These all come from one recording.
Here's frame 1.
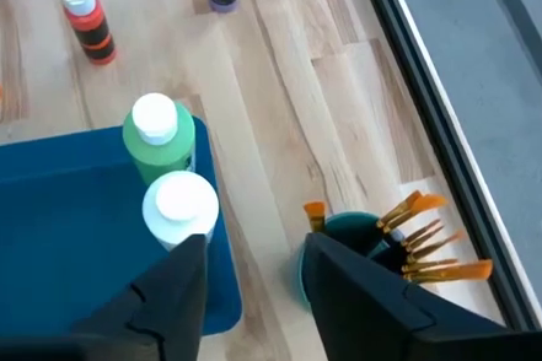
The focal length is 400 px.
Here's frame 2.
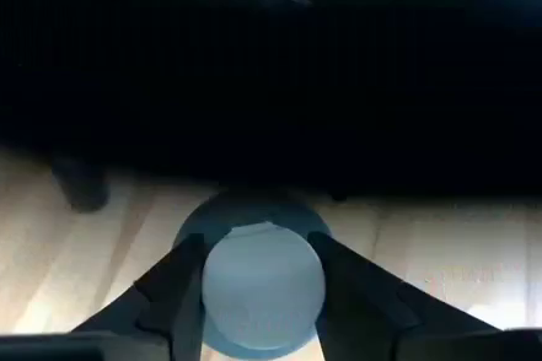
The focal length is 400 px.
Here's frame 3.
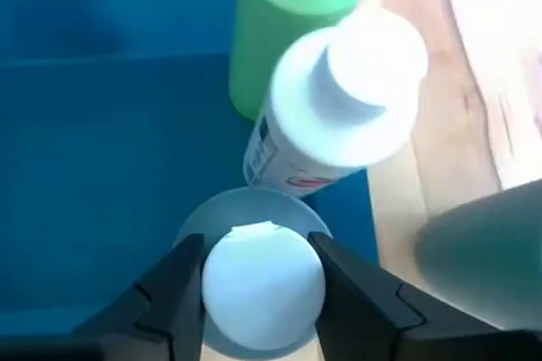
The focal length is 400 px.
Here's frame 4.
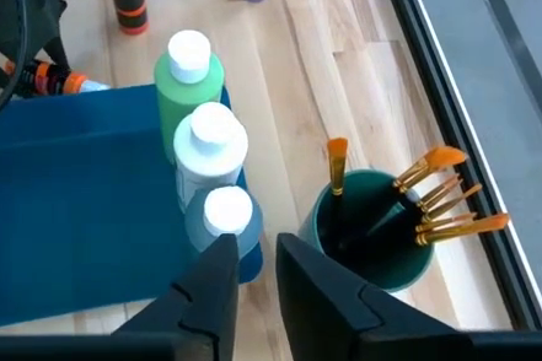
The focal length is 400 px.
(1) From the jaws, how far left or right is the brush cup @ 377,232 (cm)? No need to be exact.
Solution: right by 11
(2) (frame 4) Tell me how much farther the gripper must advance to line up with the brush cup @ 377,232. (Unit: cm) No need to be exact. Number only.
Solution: 18
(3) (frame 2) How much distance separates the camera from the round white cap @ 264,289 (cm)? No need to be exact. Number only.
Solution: 8
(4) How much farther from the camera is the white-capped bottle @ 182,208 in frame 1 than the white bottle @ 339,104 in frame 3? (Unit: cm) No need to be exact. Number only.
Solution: 12
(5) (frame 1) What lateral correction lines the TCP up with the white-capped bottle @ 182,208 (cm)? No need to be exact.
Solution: left by 4
